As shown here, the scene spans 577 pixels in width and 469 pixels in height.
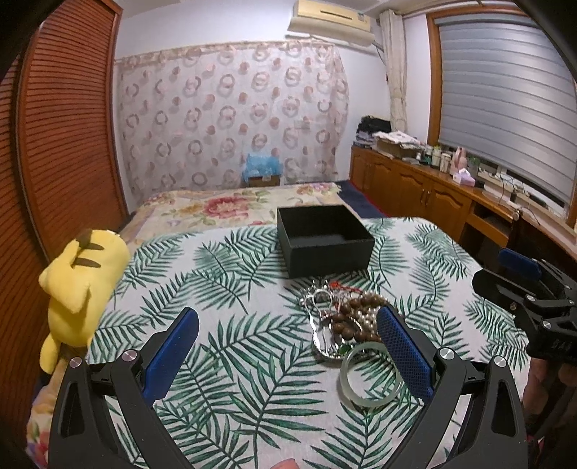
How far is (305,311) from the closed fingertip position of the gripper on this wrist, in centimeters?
14.9

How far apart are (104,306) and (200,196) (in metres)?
1.065

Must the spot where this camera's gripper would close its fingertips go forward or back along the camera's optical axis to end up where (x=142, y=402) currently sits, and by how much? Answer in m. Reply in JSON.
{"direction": "back", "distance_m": 0.089}

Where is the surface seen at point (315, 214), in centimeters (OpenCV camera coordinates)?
(5.1, -5.7, 40.3)

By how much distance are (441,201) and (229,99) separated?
1959mm

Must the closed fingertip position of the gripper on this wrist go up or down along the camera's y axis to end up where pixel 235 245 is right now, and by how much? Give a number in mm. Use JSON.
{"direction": "up", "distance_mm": 35}

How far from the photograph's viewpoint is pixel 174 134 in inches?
67.07

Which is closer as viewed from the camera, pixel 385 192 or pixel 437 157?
pixel 437 157

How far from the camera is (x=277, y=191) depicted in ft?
4.702

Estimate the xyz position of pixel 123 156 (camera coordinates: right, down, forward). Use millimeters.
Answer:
(-1648, -892, 1628)

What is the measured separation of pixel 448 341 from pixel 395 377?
0.098 meters

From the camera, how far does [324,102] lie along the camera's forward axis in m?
1.859

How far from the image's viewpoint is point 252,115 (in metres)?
1.830

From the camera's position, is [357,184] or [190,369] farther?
[357,184]

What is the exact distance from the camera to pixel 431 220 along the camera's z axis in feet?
4.348

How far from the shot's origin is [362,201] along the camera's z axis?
1333 millimetres

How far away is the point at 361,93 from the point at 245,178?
5.121 feet

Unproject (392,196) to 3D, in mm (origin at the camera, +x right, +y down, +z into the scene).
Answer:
(895, -414, 1716)

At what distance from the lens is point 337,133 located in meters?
2.064

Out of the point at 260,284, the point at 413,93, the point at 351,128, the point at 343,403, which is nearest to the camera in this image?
the point at 343,403

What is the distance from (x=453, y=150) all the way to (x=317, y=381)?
6.910ft

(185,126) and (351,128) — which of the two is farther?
(351,128)

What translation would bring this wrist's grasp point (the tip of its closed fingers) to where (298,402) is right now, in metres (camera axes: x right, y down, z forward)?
(0.010, 0.113, 0.040)

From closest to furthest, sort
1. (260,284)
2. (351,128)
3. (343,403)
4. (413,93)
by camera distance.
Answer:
(343,403) → (260,284) → (413,93) → (351,128)

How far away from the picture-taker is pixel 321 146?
2100mm

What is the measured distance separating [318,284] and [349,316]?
0.256ft

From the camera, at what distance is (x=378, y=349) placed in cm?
20.8
